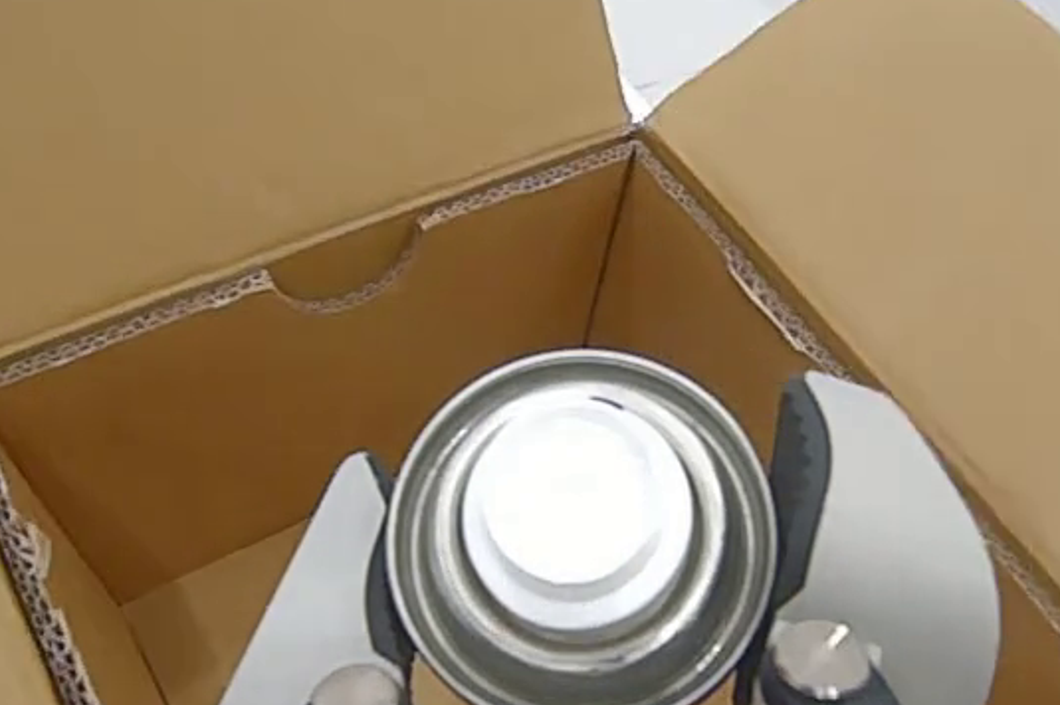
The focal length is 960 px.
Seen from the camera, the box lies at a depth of 0.265m.
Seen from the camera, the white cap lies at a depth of 0.096m.
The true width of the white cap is 0.023m.
